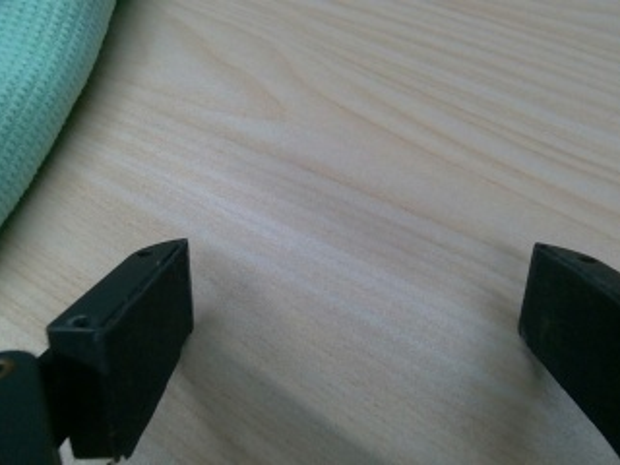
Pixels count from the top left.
The bare bench at (409, 146) is farther from the camera than pixel (357, 343) by 2.9 cm.
The photo places pixel (152, 322) at a depth of 7.0 cm.
Measured from the camera, pixel (248, 90) is 14.1 cm away.
